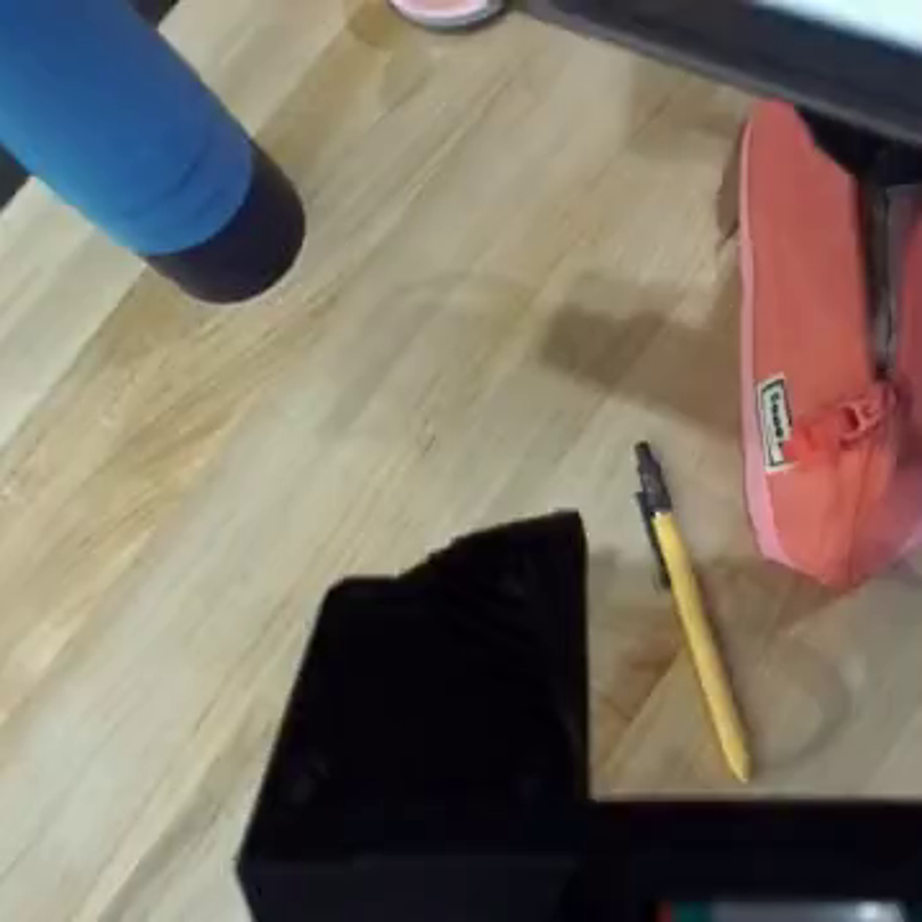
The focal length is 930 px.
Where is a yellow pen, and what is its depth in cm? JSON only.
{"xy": [654, 500], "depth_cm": 40.3}
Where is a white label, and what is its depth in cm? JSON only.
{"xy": [774, 388], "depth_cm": 36.1}
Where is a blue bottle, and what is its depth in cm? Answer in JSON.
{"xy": [57, 67], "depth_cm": 30.3}
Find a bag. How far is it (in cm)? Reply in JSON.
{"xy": [841, 357], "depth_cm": 32.7}
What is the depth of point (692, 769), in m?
0.387
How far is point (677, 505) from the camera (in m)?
0.410
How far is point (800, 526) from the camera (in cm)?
35.6
